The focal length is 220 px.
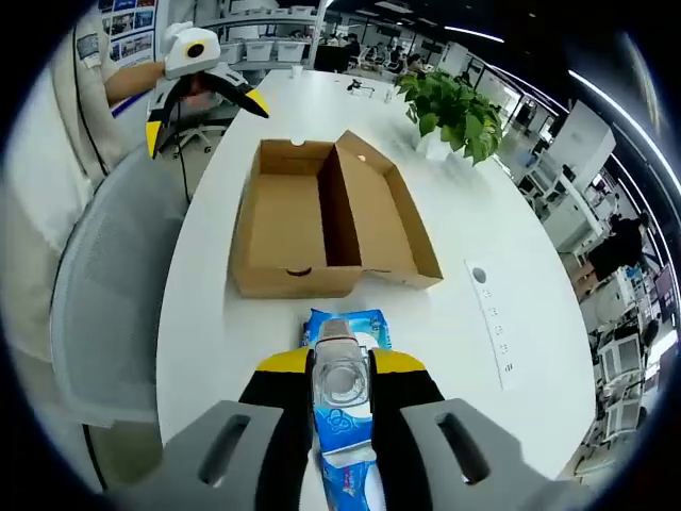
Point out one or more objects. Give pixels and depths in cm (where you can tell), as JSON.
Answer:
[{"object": "potted plant", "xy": [452, 106], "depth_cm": 46.3}, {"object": "cardboard shoe box", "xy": [287, 218], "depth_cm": 39.7}, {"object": "clear plastic bottle", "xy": [339, 383]}, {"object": "white table", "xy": [458, 351], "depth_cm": 31.3}, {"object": "socket strip", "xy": [492, 319], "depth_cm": 36.1}, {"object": "grey mesh chair", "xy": [106, 309]}]

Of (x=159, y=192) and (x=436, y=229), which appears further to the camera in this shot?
(x=436, y=229)

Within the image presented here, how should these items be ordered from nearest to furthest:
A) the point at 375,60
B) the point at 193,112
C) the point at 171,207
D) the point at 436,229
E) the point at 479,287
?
1. the point at 171,207
2. the point at 479,287
3. the point at 436,229
4. the point at 193,112
5. the point at 375,60

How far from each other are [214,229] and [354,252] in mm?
256

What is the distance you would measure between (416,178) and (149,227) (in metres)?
0.635

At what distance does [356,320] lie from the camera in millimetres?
276

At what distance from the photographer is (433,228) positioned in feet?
1.531

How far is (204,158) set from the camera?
1.594 meters

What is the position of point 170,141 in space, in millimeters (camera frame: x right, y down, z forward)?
(-1809, -1175, 1645)

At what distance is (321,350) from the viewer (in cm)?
11.2

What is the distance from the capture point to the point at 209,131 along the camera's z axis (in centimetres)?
182.8

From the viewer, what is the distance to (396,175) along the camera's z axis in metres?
0.475

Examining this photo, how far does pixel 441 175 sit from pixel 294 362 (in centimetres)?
68.4

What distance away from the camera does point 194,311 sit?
0.885 ft

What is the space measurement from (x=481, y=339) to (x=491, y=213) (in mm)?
417

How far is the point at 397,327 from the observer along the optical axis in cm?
32.3

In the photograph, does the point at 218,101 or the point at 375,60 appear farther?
the point at 375,60

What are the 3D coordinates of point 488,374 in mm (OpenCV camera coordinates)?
(266, 221, 294)
